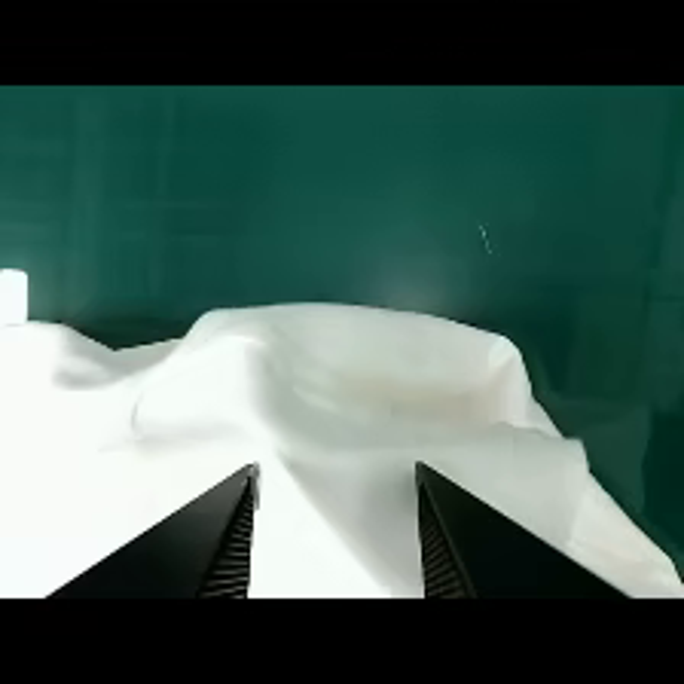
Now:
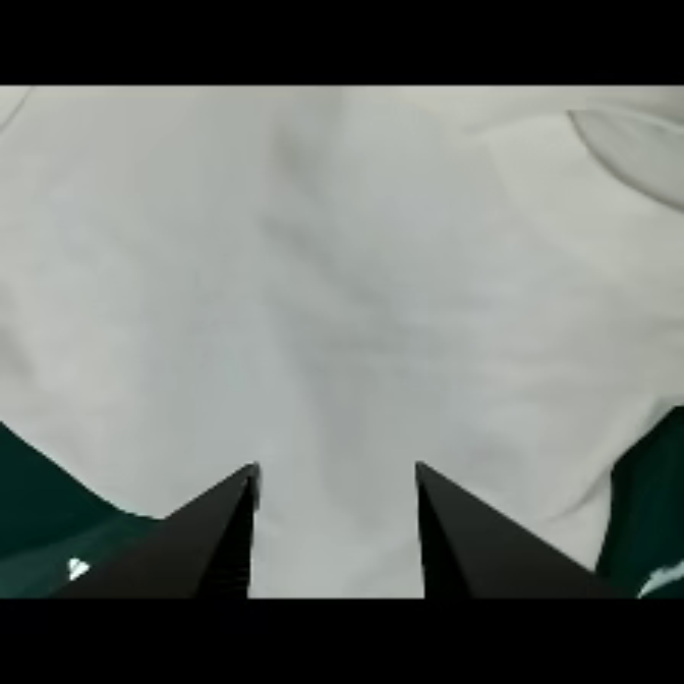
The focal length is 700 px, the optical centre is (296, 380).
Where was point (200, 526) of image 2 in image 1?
on the gripper
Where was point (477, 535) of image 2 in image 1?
on the gripper
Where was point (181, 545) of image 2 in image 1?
on the gripper
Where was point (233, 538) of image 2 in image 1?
on the gripper
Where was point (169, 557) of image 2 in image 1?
on the gripper
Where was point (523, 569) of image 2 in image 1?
on the gripper
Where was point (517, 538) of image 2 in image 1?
on the gripper
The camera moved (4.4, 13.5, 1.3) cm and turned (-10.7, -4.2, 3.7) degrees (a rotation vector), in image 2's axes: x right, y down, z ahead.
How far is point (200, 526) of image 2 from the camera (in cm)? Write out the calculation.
Match in image 1: it moves with the camera, so can't triangulate
Estimated depth ≈ 12.8 cm
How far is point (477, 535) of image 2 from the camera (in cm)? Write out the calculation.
Match in image 1: it moves with the camera, so can't triangulate
Estimated depth ≈ 13.4 cm
